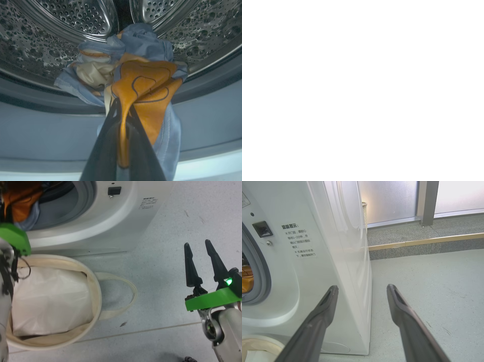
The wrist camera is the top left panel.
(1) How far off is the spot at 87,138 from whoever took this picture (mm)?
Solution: 165 millimeters
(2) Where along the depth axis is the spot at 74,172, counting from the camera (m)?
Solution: 0.142 meters
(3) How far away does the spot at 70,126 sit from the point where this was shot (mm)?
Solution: 167 millimeters
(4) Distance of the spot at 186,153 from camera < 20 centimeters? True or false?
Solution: true
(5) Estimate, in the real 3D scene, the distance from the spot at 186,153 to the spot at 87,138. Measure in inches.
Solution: 4.6 inches
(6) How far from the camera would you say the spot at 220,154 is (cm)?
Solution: 10.4 centimeters
